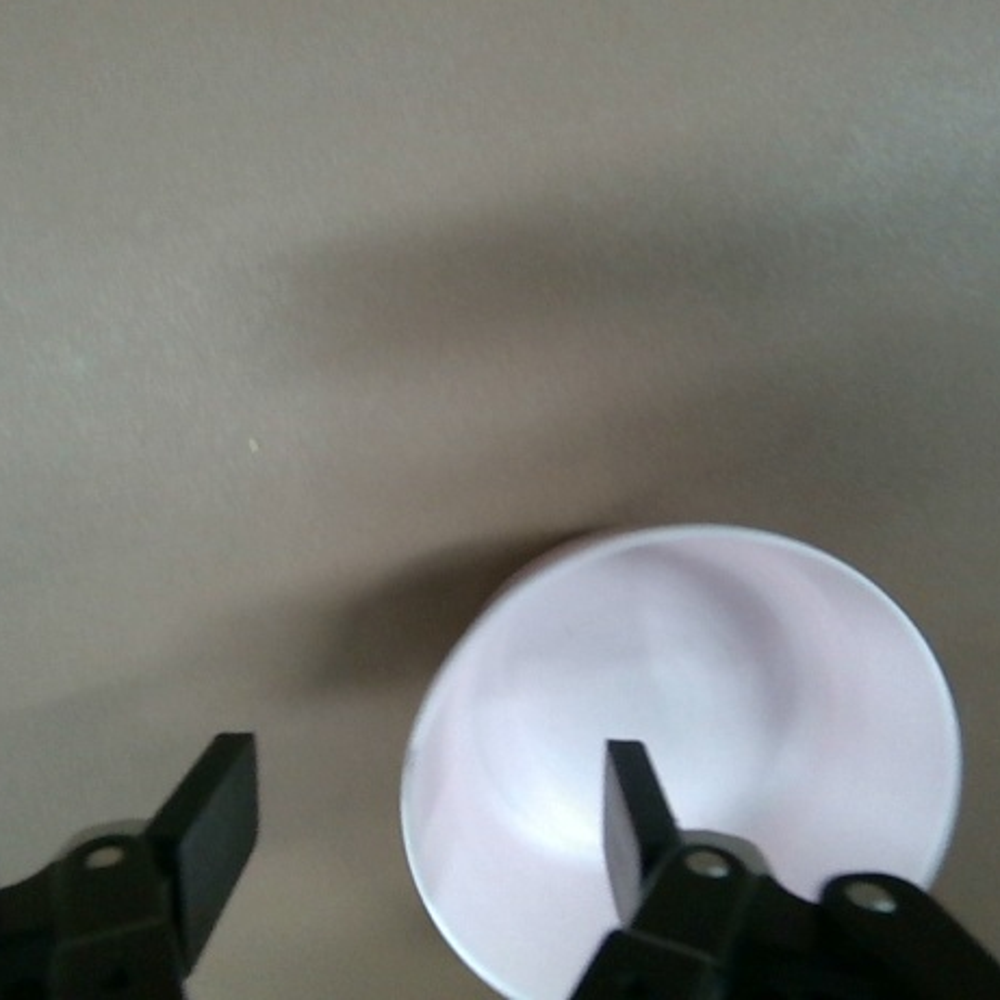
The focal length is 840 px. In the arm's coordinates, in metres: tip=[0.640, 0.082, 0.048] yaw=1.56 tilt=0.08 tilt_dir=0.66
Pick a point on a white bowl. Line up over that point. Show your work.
White bowl: pixel (786, 697)
Spot straight below the gripper: (429, 795)
Offset right in the picture ≈ 0.086 m
Offset up in the picture ≈ 0.004 m
Picture right, in the arm's axes = (cos(yaw), sin(yaw)) = (cos(1.56), sin(1.56)) = (0.011, 1.000)
Picture up, in the arm's axes = (-sin(yaw), cos(yaw)) = (-1.000, 0.011)
Move = offset right * picture right + offset up * picture up = 0.086 * (0.011, 1.000) + 0.004 * (-1.000, 0.011) = (-0.003, 0.086) m
Target = tip + move = (0.640, 0.082) + (-0.003, 0.086) = (0.637, 0.168) m
Distance to move = sqrt((-0.003)^2 + 0.086^2) = 0.086 m
Lined up before moving (within 0.02 m)? 0.086 >= 0.02, so no
